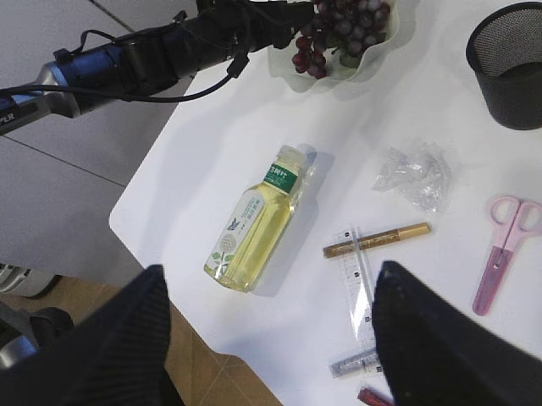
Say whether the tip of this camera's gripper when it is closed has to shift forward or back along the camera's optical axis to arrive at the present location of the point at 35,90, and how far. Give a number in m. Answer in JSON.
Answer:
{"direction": "forward", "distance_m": 0.254}

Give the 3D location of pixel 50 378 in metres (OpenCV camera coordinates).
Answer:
(-0.035, 0.030, 0.066)

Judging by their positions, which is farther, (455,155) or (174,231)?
(174,231)

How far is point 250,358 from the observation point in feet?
1.783

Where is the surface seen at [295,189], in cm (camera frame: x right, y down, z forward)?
(3.2, 0.4, 58.1)

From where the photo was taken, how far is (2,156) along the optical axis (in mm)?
1089

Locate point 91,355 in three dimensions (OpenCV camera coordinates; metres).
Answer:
(-0.032, 0.030, 0.074)

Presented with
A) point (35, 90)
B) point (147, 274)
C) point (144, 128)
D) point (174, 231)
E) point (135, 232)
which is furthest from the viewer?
point (144, 128)

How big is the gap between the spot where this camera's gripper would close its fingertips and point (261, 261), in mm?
456

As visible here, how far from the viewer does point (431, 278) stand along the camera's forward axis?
448 mm

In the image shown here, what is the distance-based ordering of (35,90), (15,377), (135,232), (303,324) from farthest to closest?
(135,232)
(303,324)
(35,90)
(15,377)

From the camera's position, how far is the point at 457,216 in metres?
0.456

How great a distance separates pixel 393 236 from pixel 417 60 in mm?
245

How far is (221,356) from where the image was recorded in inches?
58.85

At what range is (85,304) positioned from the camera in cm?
212.8

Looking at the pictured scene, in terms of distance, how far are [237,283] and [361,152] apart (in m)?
0.241

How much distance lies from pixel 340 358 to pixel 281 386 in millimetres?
86

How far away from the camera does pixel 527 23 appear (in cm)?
40.4

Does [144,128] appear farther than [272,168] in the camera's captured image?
Yes

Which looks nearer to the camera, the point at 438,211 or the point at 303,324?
the point at 438,211

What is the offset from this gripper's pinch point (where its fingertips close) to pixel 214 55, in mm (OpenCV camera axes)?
(-61, -167, 327)

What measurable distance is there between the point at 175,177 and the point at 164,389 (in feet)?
1.175

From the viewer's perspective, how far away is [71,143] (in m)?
1.183

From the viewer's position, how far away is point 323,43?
580mm

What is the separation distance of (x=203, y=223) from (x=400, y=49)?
1.310ft

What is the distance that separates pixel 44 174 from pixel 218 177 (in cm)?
72.1

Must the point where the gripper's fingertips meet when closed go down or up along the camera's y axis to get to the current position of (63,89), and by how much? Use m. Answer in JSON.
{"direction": "up", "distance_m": 0.113}
